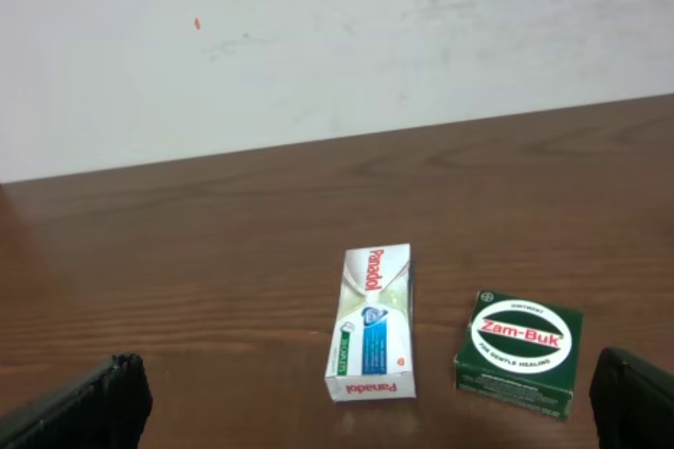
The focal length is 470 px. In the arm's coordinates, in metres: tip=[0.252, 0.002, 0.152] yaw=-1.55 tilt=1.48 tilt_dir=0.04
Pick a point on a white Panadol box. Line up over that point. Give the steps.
White Panadol box: pixel (370, 365)
Where the gripper would land: below the picture
Offset right in the picture ≈ -0.011 m
Offset up in the picture ≈ 0.118 m
Picture right, in the arm's axes = (cos(yaw), sin(yaw)) = (cos(-1.55), sin(-1.55)) = (0.021, -1.000)
Picture up, in the arm's axes = (-sin(yaw), cos(yaw)) = (1.000, 0.021)
Move = offset right × picture right + offset up × picture up = -0.011 × (0.021, -1.000) + 0.118 × (1.000, 0.021) = (0.118, 0.013) m
Target = tip + move = (0.252, 0.002) + (0.118, 0.013) = (0.370, 0.015) m
Length of the move = √(0.118² + 0.013²) = 0.119 m
Lined up before moving (within 0.02 m)? 0.119 ≥ 0.02, so no
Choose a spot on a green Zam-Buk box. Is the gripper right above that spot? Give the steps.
Green Zam-Buk box: pixel (520, 347)
Where the gripper would land: below the picture
Offset right in the picture ≈ 0.075 m
Offset up in the picture ≈ 0.122 m
Picture right, in the arm's axes = (cos(yaw), sin(yaw)) = (cos(-1.55), sin(-1.55)) = (0.021, -1.000)
Picture up, in the arm's axes = (-sin(yaw), cos(yaw)) = (1.000, 0.021)
Move = offset right × picture right + offset up × picture up = 0.075 × (0.021, -1.000) + 0.122 × (1.000, 0.021) = (0.124, -0.072) m
Target = tip + move = (0.252, 0.002) + (0.124, -0.072) = (0.376, -0.070) m
Length of the move = √(0.124² + (-0.072)²) = 0.143 m
Lined up (within 0.02 m)? 0.143 ≥ 0.02, so no
